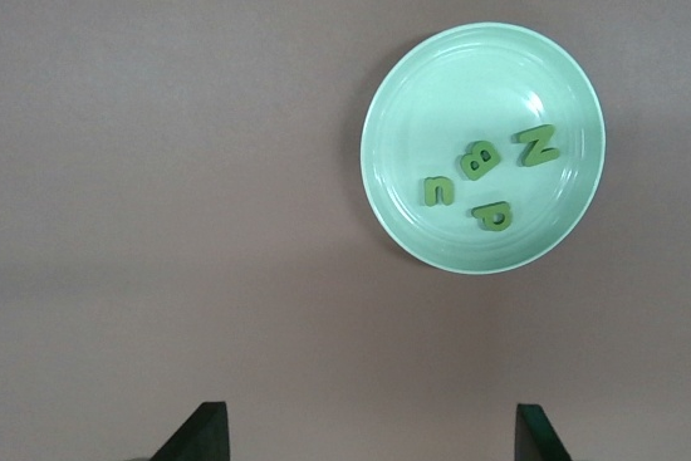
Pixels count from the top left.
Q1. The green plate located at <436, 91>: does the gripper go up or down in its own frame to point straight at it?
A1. Up

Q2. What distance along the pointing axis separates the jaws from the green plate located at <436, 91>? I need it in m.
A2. About 0.246 meters

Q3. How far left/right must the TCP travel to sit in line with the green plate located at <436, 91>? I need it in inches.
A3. 1.5 inches to the right

